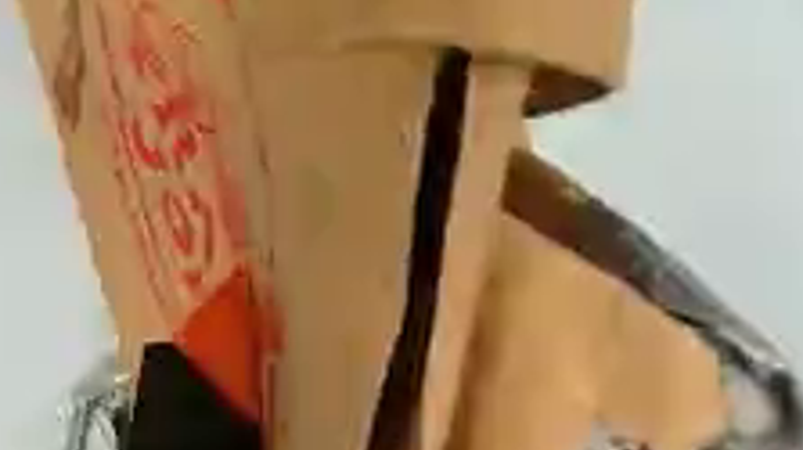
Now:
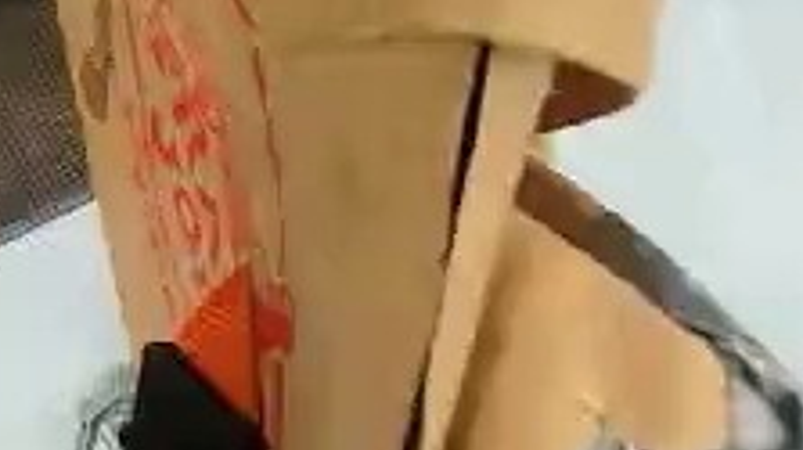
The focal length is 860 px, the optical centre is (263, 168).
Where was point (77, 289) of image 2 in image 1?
out of view
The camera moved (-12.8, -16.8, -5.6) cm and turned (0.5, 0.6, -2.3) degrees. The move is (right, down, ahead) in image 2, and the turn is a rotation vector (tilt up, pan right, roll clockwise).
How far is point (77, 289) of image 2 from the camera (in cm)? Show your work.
In image 1: out of view, so can't triangulate
Depth ≈ 121.0 cm
